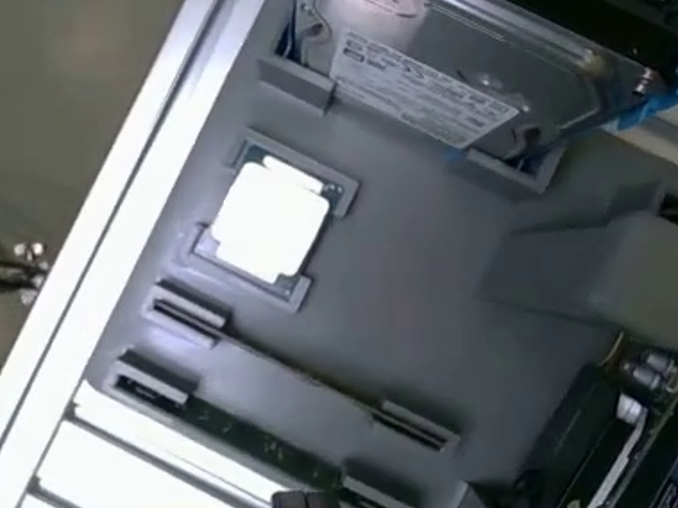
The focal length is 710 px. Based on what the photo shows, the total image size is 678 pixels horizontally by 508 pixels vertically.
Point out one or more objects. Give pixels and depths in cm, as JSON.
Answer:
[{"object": "ram", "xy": [256, 433], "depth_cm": 31.2}, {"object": "grey parts holder", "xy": [432, 299], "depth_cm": 32.2}, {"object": "CPU chip", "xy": [269, 222], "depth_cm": 30.4}]

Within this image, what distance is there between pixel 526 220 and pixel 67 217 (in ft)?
3.235

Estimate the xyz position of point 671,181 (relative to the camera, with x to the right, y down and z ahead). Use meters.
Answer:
(0.146, -0.032, 0.331)

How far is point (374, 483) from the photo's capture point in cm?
31.8

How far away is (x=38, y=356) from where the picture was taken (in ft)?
1.042

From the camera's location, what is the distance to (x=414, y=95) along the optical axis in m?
0.257

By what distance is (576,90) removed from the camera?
194 mm

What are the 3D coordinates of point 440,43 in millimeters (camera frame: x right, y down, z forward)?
(28, -59, 203)

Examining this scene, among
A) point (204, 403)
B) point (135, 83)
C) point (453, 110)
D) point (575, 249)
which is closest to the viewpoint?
point (575, 249)

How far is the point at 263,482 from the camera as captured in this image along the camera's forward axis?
32.6 cm

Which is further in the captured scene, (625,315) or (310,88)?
(310,88)

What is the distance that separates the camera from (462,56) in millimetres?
205

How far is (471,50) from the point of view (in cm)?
19.9

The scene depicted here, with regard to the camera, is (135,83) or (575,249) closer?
(575,249)

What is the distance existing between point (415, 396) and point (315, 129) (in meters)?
0.128

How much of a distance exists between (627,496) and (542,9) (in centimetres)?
23.5

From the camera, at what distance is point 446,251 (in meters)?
0.323

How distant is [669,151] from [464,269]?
0.109 metres
